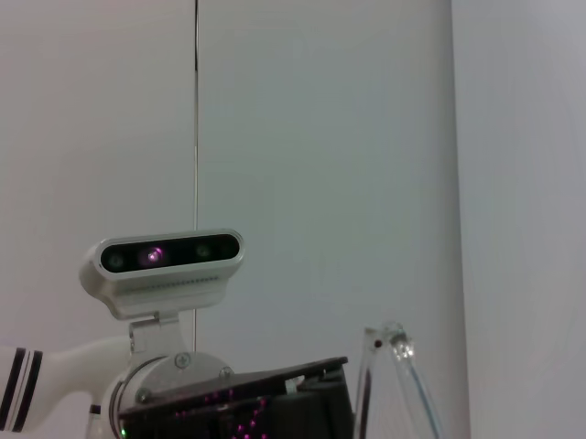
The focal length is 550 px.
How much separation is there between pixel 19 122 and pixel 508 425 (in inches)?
26.56

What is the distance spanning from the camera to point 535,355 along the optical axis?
0.587 m

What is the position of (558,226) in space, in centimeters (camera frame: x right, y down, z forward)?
(25.5, 0.5, 54.8)

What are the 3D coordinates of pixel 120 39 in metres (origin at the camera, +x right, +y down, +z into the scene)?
(-0.222, -0.225, 0.694)

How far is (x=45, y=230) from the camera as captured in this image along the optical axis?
67.1 cm

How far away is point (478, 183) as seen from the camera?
2.302 ft

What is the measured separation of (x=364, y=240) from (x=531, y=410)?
0.276m

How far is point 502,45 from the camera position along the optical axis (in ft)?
2.123

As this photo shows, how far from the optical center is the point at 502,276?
651 millimetres

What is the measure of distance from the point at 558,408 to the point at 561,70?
33.0 cm

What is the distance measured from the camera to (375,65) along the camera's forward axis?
2.454ft

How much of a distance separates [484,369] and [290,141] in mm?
376

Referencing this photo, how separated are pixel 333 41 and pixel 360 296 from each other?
341 mm

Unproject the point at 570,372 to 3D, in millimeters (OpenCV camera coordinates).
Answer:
(257, 144, 531)

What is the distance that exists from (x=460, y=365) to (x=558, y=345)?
0.217 meters

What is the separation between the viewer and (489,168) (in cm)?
67.6

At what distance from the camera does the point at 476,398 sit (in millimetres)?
714

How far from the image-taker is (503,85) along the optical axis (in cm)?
64.6
